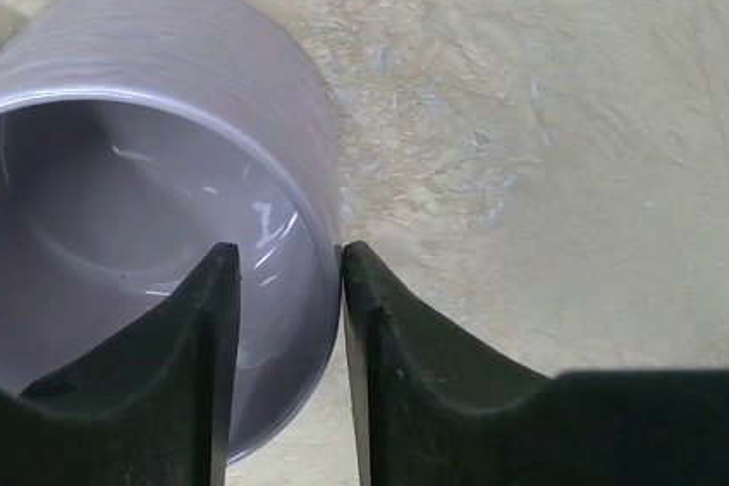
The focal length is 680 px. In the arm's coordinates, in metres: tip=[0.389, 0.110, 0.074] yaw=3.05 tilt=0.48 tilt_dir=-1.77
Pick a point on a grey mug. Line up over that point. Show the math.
Grey mug: at (152, 126)
Spot straight below the gripper: (280, 151)
Gap right in the picture ~ -0.036 m
Gap up in the picture ~ 0.013 m
Picture right, in the arm's axes = (cos(yaw), sin(yaw)) = (cos(3.05), sin(3.05)) = (-0.996, 0.091)
Picture up, in the arm's axes = (-sin(yaw), cos(yaw)) = (-0.091, -0.996)
Move = gap right * picture right + gap up * picture up = -0.036 * (-0.996, 0.091) + 0.013 * (-0.091, -0.996) = (0.035, -0.016) m
Target = tip + move = (0.389, 0.110) + (0.035, -0.016) = (0.424, 0.094) m
Distance to move = sqrt(0.035**2 + (-0.016)**2) = 0.038 m
Lined up before moving (within 0.02 m)? 0.038 >= 0.02, so no
